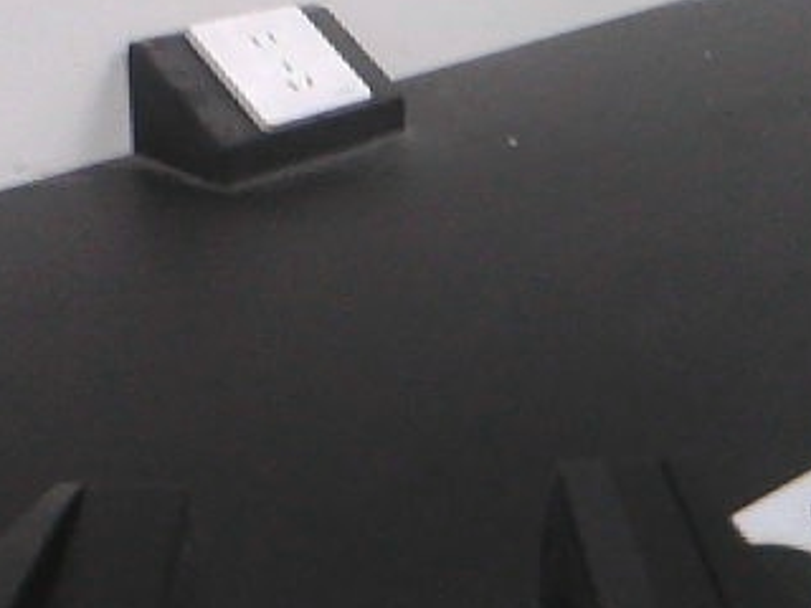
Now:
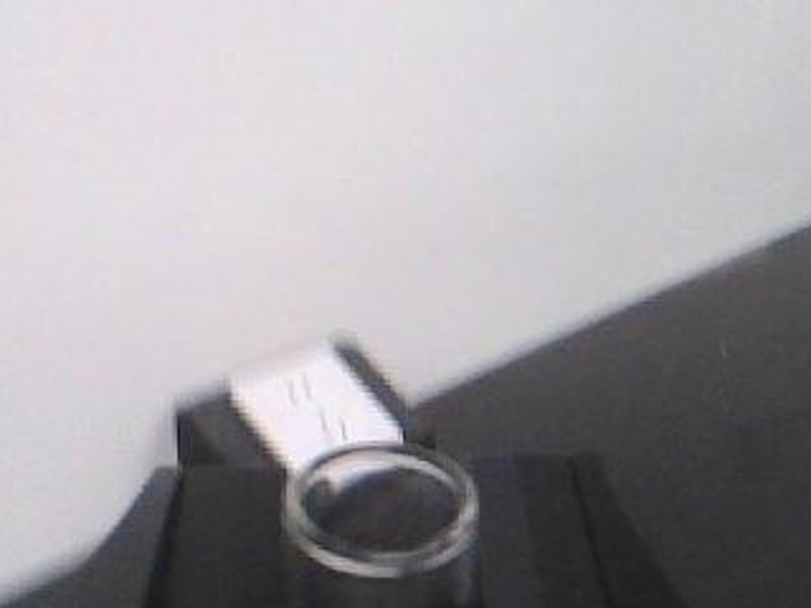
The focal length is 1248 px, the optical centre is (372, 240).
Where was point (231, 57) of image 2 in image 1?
out of view
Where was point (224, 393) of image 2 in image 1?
[181, 31]
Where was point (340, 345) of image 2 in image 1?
[309, 3]
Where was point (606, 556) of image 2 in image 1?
on the gripper
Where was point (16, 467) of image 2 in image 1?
out of view
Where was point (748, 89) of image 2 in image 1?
out of view
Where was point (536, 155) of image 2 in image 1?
out of view
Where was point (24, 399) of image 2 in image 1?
out of view
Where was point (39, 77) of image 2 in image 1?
out of view
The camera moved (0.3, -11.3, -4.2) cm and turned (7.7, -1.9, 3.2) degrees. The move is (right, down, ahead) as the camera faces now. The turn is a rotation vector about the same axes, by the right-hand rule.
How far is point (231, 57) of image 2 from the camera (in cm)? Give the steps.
In image 1: out of view, so can't triangulate
Depth by eye ≈ 77.2 cm
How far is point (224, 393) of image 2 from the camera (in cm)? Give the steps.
In image 1: (181, 31)
Lens distortion: small
Corrected for the turn = (181, 31) rotated by (-7.7, 1.9, -3.2) degrees = (219, 211)
Disparity in y = 211 − 393 = -182 px
Pixels from centre = 211 − 240 = -29 px
Depth = (focal length × move down − pixels from centre × move ahead) ÷ disparity = (1248 × (-11.3) − (-29) × (-4.2)) ÷ (-182) = (-14102.4 − 121.8) ÷ (-182) = -14224.2 ÷ (-182) = 78.2 cm
